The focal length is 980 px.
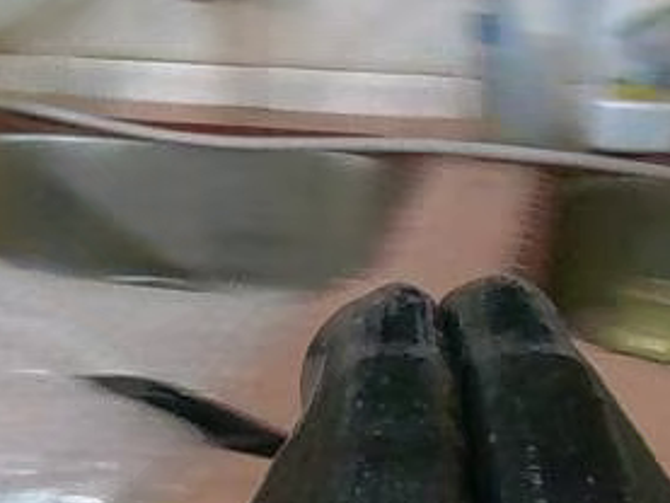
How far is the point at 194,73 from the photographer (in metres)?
0.85

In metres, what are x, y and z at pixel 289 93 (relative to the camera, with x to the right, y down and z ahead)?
(-0.039, -0.136, 0.832)

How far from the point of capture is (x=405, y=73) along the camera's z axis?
0.80 m

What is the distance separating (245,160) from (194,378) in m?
0.41

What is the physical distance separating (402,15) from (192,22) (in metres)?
0.18

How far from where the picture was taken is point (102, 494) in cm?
29.9

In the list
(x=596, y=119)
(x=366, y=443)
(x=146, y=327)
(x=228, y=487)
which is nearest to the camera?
(x=366, y=443)

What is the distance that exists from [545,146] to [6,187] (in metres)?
0.44

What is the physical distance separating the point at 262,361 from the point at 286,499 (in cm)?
32.2

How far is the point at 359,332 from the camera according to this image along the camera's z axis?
0.09m

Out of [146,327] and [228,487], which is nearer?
[228,487]

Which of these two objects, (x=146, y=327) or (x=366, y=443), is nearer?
(x=366, y=443)

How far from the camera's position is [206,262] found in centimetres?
79.5

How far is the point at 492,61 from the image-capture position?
0.68 m

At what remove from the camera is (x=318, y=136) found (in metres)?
0.76

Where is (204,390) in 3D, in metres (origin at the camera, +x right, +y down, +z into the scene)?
(-0.048, 0.052, 0.360)

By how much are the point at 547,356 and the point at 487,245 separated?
1.514 ft

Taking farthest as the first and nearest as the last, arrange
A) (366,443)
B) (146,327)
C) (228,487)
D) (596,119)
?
(596,119), (146,327), (228,487), (366,443)

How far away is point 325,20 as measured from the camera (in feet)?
2.64

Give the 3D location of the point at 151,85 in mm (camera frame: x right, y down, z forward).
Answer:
(-163, -147, 861)

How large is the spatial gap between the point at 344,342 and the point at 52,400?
0.28m

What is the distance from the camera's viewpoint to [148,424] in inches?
13.25

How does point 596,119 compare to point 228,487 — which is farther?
point 596,119
